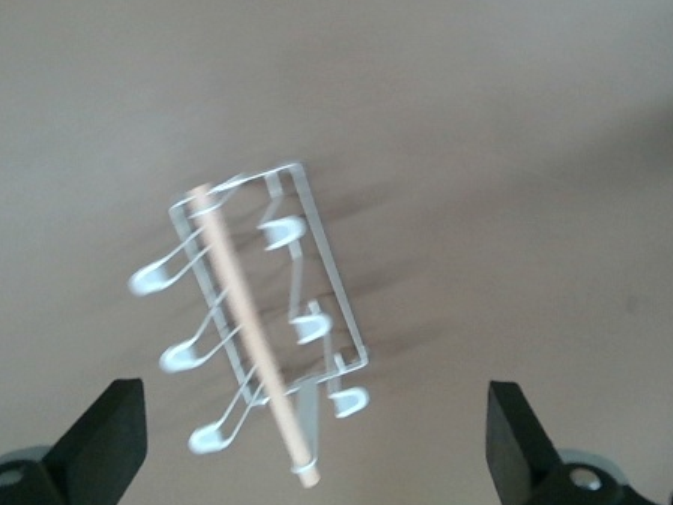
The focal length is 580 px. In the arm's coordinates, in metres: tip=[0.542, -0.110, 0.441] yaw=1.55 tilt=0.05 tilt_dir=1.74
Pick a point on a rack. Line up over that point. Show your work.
Rack: at (296, 206)
Where the gripper would land: (322, 223)
Error right in the picture ≈ -0.027 m
Error up in the picture ≈ 0.019 m
Picture right, in the arm's axes = (cos(yaw), sin(yaw)) = (cos(1.55), sin(1.55)) = (0.021, 1.000)
Picture up, in the arm's axes = (-sin(yaw), cos(yaw)) = (-1.000, 0.021)
Move = error right × picture right + error up × picture up = -0.027 × (0.021, 1.000) + 0.019 × (-1.000, 0.021) = (-0.020, -0.027) m
Goal = tip + move = (0.542, -0.110) + (-0.020, -0.027) = (0.522, -0.137) m
Length of the move = √((-0.020)² + (-0.027)²) = 0.034 m
Lined up before moving (within 0.02 m)? 0.034 ≥ 0.02, so no
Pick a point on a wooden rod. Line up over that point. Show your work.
Wooden rod: at (225, 264)
Where the gripper would land: (322, 223)
Error right in the picture ≈ -0.072 m
Error up in the picture ≈ -0.006 m
Picture right, in the arm's axes = (cos(yaw), sin(yaw)) = (cos(1.55), sin(1.55)) = (0.021, 1.000)
Picture up, in the arm's axes = (-sin(yaw), cos(yaw)) = (-1.000, 0.021)
Move = error right × picture right + error up × picture up = -0.072 × (0.021, 1.000) + (-0.006) × (-1.000, 0.021) = (0.004, -0.072) m
Goal = tip + move = (0.542, -0.110) + (0.004, -0.072) = (0.546, -0.182) m
Length of the move = √(0.004² + (-0.072)²) = 0.072 m
Lined up before moving (within 0.02 m)? 0.072 ≥ 0.02, so no
